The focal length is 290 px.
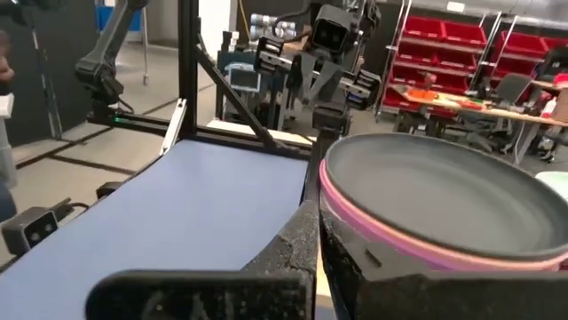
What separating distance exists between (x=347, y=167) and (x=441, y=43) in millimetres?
4068

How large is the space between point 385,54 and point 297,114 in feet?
6.905

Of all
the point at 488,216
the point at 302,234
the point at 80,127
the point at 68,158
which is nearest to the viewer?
the point at 302,234

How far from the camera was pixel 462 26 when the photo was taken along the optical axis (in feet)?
11.627

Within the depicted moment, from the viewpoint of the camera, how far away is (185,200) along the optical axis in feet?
1.643

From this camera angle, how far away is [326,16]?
14.56 inches

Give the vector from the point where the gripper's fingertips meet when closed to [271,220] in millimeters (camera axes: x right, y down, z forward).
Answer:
(-34, 81, 375)

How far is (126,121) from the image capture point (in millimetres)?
770

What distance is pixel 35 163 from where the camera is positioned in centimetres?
205.8

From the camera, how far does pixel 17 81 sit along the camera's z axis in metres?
2.082

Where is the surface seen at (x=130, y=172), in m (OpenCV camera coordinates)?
(-1.152, 0.076, 2.141)

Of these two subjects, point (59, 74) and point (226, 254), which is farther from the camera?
point (59, 74)

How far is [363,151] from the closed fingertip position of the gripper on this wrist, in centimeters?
20.8

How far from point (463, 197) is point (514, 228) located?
0.161ft

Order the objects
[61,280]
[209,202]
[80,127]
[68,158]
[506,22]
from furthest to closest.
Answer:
[506,22]
[80,127]
[68,158]
[209,202]
[61,280]

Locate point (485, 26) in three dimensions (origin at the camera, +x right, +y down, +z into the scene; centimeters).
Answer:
(255.5, -172.9, 363.5)

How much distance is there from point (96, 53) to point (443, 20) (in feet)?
13.897

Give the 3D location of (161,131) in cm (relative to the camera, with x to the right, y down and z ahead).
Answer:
(-32.2, -8.0, 75.2)

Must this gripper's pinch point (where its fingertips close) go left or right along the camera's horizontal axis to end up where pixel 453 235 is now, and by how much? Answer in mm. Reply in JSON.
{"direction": "right", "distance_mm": 117}

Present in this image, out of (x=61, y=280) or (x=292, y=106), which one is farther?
(x=292, y=106)

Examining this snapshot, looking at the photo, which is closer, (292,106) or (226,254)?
(226,254)

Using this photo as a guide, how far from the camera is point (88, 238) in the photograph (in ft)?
1.252

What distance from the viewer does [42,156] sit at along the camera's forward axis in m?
2.165

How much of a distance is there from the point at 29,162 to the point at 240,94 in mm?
1724

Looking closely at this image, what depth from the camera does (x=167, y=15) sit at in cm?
468.6

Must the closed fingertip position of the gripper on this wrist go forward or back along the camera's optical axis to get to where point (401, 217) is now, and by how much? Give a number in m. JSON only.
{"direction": "forward", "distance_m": 0.122}

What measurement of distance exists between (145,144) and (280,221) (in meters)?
2.502
